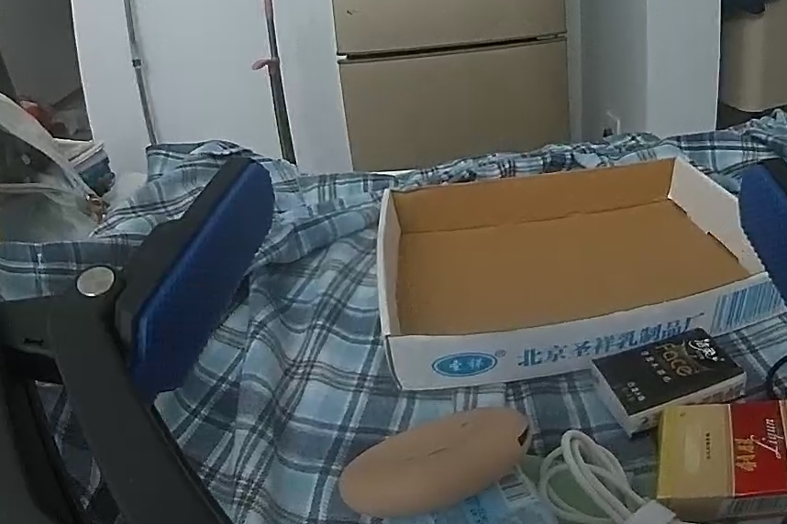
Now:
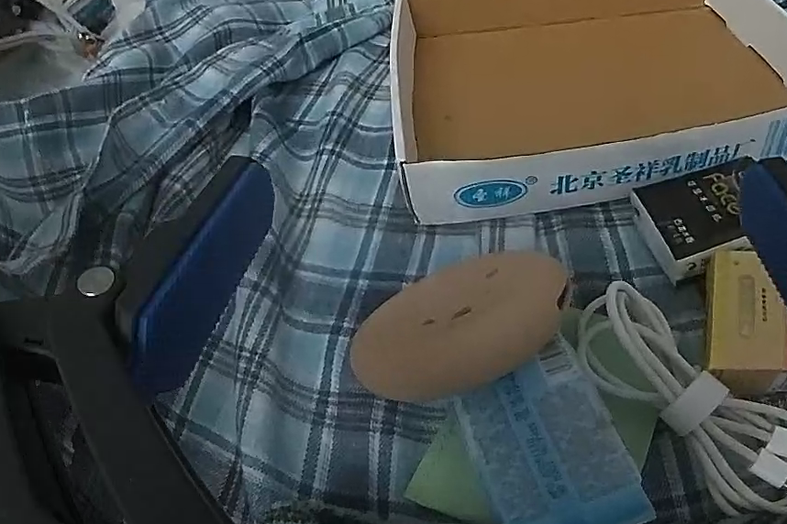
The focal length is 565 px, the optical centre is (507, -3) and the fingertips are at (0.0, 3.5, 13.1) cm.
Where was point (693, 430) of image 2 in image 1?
out of view
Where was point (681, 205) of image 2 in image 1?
[634, 370]
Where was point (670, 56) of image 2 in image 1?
[633, 246]
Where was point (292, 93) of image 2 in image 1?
[286, 274]
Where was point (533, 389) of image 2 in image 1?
[495, 511]
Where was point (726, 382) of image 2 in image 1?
[673, 508]
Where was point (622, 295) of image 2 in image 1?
[576, 441]
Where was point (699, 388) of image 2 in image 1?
[647, 513]
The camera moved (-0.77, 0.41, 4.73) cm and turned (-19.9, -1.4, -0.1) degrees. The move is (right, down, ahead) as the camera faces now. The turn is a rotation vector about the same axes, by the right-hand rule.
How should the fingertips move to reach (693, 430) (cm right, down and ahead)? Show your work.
In image 1: out of view, so can't triangulate
Estimated depth ≈ 13.6 cm
Right of the camera ≈ 6.1 cm
Down from the camera ≈ 14.1 cm
From the fingertips = (right, down, depth) − fingertips = (6.1, 14.1, 13.6) − (0.0, 3.5, 13.1) = (6.1, 10.6, 0.5) cm
Between the fingers? no
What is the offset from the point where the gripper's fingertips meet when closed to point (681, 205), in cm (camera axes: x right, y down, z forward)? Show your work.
In image 1: (634, 370)
Lens distortion: too large to triangulate
Estimated depth ≈ 22.4 cm
Right of the camera ≈ 7.5 cm
Down from the camera ≈ 9.0 cm
From the fingertips = (right, down, depth) − fingertips = (7.5, 9.0, 22.4) − (0.0, 3.5, 13.1) = (7.5, 5.5, 9.3) cm
Between the fingers? no
